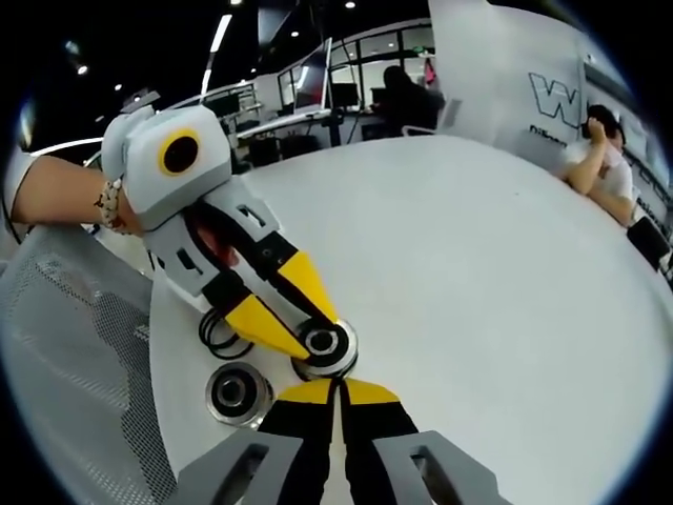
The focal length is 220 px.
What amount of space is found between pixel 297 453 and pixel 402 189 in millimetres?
343

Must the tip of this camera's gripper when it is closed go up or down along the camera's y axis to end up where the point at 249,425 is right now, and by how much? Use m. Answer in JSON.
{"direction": "down", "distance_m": 0.026}

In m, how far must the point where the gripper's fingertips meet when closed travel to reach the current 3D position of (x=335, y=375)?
0.010

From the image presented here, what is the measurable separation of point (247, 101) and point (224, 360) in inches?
204.32

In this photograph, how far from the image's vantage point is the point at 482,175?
389 mm

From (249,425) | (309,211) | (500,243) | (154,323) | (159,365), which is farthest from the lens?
(309,211)

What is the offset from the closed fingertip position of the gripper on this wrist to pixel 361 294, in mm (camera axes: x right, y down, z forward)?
(14, -41, 51)

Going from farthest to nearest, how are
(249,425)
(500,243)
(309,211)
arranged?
(309,211) → (500,243) → (249,425)

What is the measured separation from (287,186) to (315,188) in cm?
6.0

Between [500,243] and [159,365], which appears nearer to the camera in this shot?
[159,365]

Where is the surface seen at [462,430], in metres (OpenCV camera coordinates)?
(0.072, 0.095, 0.090)

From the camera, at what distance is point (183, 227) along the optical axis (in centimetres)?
11.7

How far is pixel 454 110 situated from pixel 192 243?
2.111 metres

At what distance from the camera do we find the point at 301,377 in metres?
0.125

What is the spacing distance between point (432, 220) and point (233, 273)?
0.749 feet

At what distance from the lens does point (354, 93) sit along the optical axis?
2.148 metres

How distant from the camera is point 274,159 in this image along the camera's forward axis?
9.206 feet

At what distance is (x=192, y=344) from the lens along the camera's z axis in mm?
147

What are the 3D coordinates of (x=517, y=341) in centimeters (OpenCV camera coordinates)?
(13.8, 5.6, 12.4)

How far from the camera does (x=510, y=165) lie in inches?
19.31

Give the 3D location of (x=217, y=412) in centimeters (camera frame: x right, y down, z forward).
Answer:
(-6.9, 8.2, 9.3)

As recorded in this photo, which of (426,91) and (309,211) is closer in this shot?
(309,211)

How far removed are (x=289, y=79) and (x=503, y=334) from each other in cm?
551.4

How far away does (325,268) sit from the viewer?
202 millimetres

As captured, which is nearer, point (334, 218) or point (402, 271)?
point (402, 271)

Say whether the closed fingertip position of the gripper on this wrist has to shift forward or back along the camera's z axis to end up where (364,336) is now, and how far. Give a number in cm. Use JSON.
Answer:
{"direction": "forward", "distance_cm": 2.3}

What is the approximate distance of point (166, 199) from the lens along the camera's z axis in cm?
9.9
